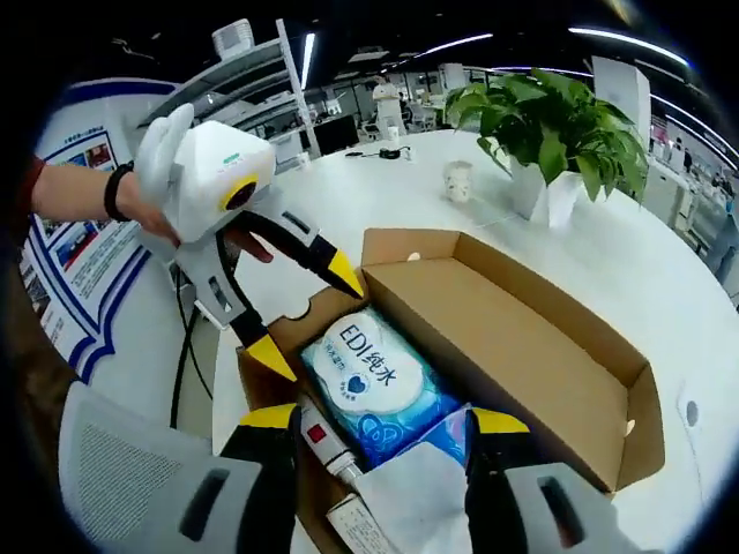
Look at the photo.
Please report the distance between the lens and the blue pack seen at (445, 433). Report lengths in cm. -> Its depth is about 15.0 cm.
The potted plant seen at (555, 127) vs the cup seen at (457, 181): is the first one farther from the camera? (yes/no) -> no
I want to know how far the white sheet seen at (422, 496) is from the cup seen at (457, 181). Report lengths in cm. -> About 51.9 cm, straight-line.
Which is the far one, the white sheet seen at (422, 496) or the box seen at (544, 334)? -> It would be the box.
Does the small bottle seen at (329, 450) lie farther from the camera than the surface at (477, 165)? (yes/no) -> no
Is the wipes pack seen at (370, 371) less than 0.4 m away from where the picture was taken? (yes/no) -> yes
